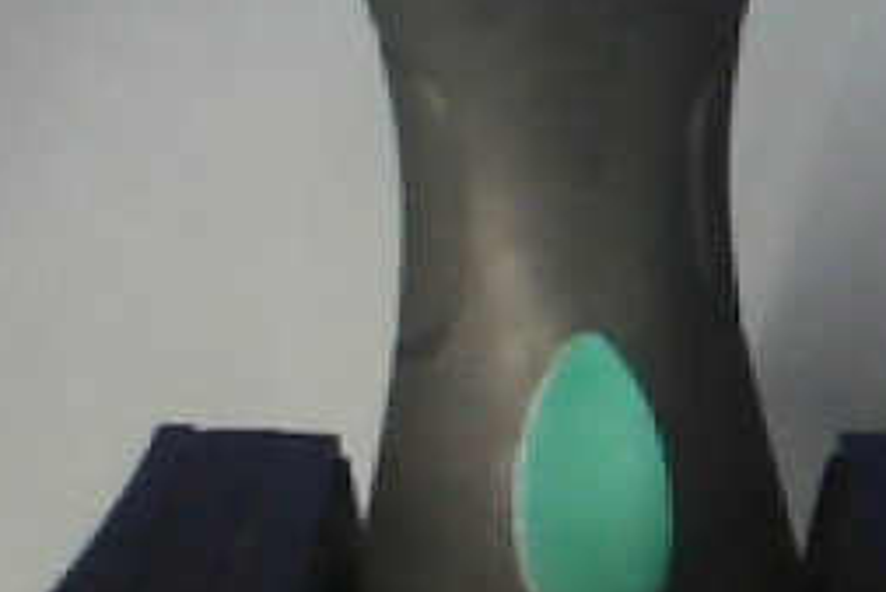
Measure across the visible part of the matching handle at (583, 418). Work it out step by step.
True size ≈ 2.2 cm
Endpoints: (387, 423), (761, 414)
Size in the image = √((761 - 387)² + (423 - 414)²) = 374 px
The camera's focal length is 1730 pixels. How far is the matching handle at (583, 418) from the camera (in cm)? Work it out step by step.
Distance from the camera = focal length · true size / size in the image = 1730 · 2.2 / 374 = 10.2 cm
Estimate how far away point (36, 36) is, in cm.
28.3
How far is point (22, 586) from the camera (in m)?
0.22
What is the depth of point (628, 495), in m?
0.10
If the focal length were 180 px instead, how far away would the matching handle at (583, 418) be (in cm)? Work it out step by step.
Distance from the camera = focal length · true size / size in the image = 180 · 2.2 / 374 = 1.1 cm
